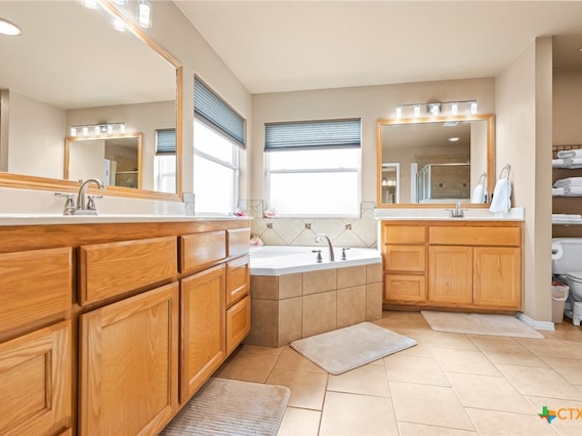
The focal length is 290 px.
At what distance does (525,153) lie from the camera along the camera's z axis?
8.04ft

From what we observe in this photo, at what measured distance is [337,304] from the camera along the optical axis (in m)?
2.29

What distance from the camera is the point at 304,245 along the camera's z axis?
10.9 ft

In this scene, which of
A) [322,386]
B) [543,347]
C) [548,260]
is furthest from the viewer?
[548,260]

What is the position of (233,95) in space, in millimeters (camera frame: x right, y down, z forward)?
(-583, -1237, 2968)

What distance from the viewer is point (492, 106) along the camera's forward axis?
3.01 m

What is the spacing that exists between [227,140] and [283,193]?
0.92 meters

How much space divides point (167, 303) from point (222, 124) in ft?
6.80

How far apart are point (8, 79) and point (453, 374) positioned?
2.53 m

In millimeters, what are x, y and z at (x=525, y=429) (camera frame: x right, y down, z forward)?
(987, 892, 1209)

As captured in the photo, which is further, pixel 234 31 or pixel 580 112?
pixel 580 112

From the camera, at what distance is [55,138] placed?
1351 mm

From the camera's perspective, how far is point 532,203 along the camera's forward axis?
7.73ft

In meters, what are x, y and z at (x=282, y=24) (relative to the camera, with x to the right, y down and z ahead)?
(-0.07, -1.48, 2.22)

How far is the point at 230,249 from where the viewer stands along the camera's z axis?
1.64 m

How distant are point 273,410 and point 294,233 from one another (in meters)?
2.13

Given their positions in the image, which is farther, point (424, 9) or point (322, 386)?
point (424, 9)

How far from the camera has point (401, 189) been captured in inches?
125

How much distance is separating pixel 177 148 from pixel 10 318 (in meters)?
1.61

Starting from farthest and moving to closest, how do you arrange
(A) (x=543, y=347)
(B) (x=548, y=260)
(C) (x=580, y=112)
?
(C) (x=580, y=112) > (B) (x=548, y=260) > (A) (x=543, y=347)

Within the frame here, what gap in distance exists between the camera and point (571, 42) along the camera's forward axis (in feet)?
7.86

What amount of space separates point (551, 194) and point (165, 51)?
10.2ft

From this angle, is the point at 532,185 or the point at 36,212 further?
the point at 532,185
